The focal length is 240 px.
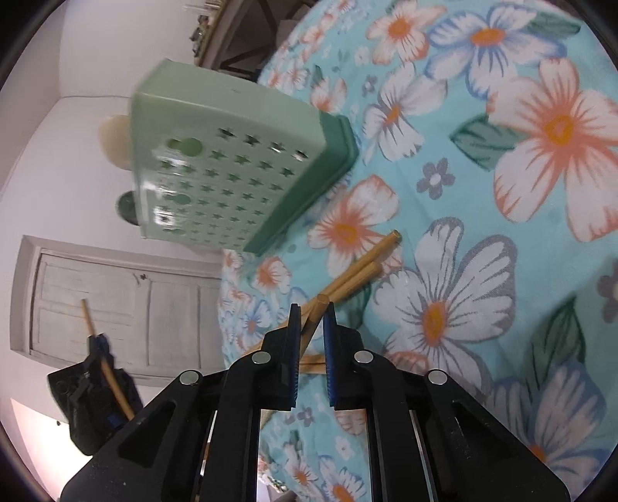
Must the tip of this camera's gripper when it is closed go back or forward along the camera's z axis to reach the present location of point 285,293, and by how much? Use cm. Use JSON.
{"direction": "forward", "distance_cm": 5.6}

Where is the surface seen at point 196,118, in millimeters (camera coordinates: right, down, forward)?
(-62, -70, 97)

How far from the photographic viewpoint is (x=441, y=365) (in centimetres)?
7.3

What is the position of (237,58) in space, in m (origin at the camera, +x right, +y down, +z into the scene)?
(-0.573, -1.430, 1.228)

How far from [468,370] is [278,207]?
16.6cm

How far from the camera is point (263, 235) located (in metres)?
0.22

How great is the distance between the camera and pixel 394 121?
0.10m

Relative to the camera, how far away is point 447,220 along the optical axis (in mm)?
80

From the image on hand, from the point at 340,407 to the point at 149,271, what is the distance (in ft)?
6.06

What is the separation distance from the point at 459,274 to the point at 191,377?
9.9 cm

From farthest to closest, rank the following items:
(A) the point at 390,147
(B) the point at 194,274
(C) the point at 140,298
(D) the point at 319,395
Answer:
(B) the point at 194,274 → (C) the point at 140,298 → (D) the point at 319,395 → (A) the point at 390,147

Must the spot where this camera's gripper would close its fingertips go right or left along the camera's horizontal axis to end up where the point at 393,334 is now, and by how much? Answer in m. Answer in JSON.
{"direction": "right", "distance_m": 0.033}

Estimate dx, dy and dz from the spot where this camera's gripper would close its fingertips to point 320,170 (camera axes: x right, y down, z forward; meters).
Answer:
(0.002, -0.091, 0.018)

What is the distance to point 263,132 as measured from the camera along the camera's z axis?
0.383 feet

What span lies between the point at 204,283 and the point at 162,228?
1650 mm

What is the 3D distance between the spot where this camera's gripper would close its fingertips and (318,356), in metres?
0.03

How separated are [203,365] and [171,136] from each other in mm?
1731

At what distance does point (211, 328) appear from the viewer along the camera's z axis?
156.1 centimetres

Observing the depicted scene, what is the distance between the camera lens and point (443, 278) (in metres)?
0.08

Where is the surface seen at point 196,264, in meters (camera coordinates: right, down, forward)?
(-0.838, 0.073, 1.519)

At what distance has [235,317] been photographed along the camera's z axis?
11.68 inches

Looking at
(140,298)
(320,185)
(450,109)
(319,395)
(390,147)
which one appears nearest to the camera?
(450,109)

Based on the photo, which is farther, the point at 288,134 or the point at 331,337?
the point at 288,134

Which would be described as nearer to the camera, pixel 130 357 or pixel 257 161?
pixel 257 161

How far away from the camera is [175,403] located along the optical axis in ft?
0.17

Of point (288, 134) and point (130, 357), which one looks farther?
point (130, 357)

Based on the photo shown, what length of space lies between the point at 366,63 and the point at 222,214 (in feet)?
0.54
